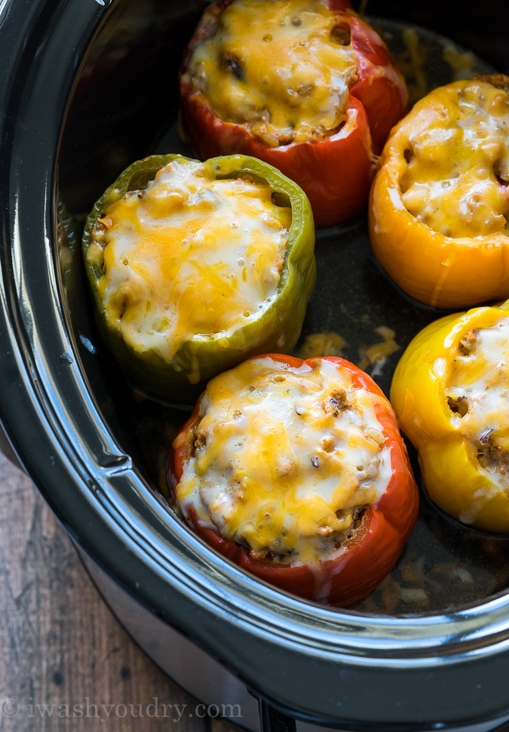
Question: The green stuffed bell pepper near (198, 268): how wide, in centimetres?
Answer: 8

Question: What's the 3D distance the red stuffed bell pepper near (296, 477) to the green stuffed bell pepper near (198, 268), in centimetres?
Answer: 8

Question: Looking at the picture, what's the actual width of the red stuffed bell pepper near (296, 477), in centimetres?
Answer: 9

